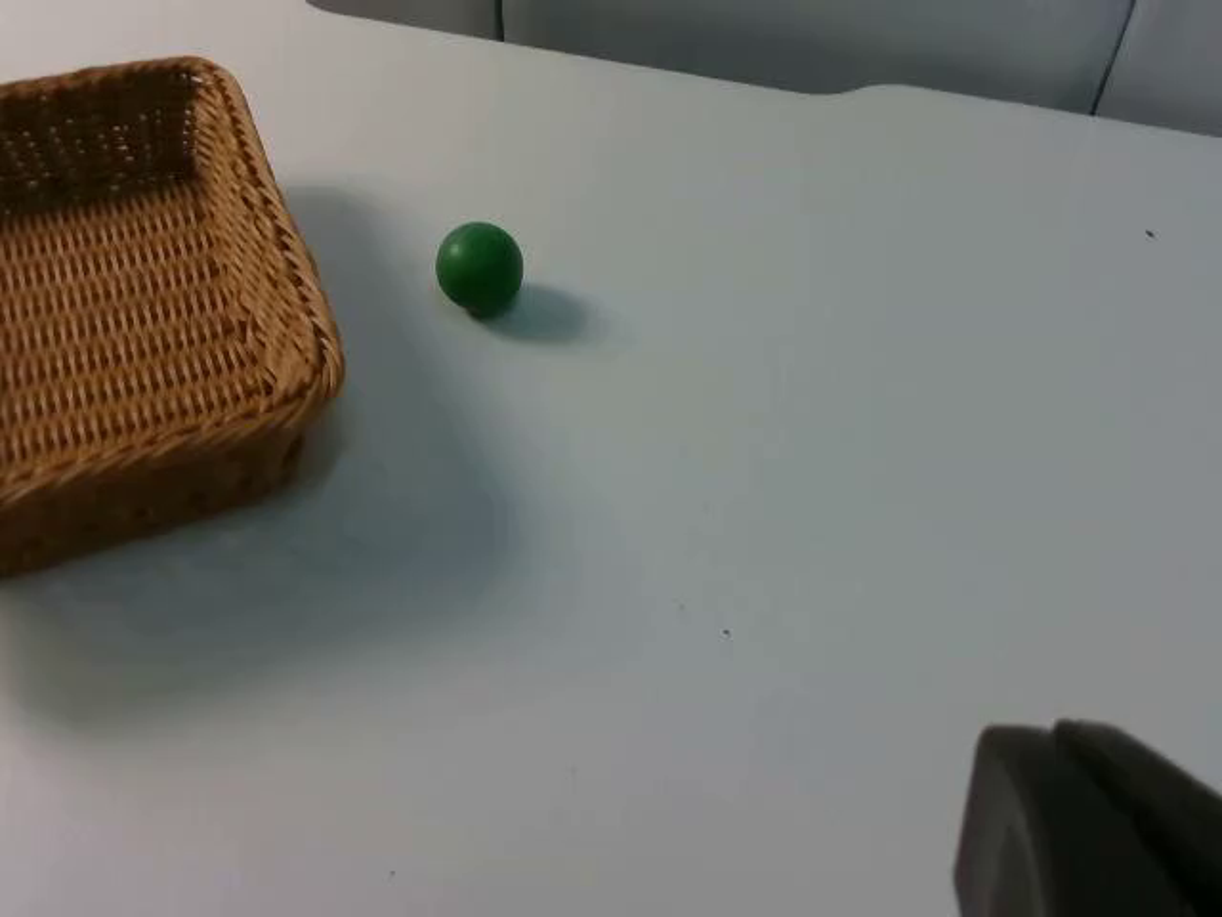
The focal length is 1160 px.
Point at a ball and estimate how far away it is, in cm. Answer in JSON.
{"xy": [478, 256], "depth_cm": 56.2}
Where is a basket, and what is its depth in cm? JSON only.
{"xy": [172, 358], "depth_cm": 54.8}
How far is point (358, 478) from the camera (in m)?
0.513
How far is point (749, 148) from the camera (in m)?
0.692
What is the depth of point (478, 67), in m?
0.745
